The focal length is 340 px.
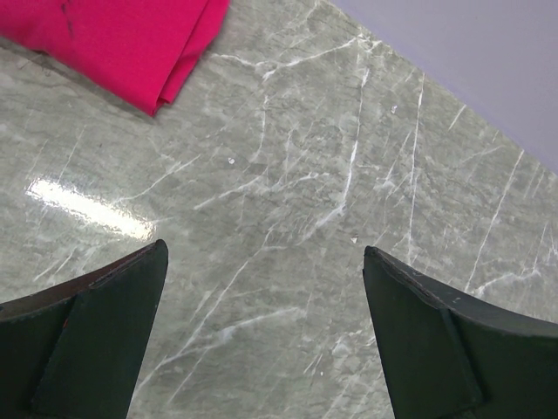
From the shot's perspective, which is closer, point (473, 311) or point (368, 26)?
point (473, 311)

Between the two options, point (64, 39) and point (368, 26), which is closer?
point (64, 39)

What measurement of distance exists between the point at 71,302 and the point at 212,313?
270mm

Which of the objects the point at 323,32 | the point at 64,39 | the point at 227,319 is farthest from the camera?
the point at 323,32

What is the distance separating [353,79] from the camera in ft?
1.49

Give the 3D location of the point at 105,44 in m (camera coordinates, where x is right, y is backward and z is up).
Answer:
(-0.150, -0.294, 0.145)

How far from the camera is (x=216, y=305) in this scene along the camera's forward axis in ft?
1.13

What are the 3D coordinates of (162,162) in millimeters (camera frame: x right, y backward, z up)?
(-115, -341, 49)

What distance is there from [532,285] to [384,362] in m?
0.57

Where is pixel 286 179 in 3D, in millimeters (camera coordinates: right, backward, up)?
(10, -394, 37)

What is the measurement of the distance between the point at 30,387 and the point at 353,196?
0.39 metres

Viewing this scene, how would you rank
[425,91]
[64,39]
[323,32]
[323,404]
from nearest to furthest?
[64,39] < [323,404] < [323,32] < [425,91]

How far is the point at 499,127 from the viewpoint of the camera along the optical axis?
56.3 centimetres

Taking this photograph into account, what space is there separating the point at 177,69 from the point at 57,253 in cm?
20.5

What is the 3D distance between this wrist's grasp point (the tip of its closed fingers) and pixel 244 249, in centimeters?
21.7

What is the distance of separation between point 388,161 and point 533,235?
31.6cm

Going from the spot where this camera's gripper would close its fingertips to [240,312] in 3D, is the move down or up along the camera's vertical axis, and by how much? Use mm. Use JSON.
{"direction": "down", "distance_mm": 86}

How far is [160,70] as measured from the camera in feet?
1.03

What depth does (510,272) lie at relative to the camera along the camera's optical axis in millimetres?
528

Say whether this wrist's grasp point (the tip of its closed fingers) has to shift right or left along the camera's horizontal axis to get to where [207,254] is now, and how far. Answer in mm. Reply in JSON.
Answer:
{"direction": "left", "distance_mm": 65}

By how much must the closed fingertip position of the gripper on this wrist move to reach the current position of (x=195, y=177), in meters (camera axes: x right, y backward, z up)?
(-0.079, -0.203, 0.053)

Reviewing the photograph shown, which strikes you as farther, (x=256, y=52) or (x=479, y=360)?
(x=256, y=52)

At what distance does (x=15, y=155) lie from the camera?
0.960 feet

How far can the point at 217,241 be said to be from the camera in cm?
35.3

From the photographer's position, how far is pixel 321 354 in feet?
1.25

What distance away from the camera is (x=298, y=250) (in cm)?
38.8

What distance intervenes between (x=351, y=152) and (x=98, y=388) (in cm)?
39.3
